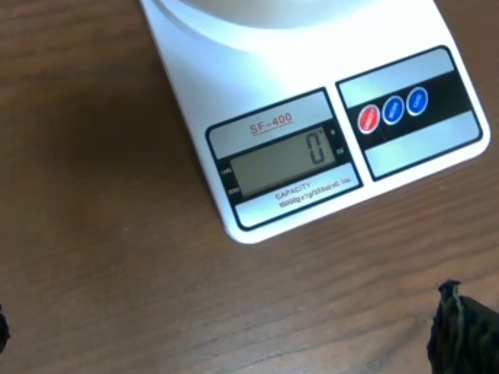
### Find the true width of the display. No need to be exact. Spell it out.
two centimetres

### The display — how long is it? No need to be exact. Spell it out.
five centimetres

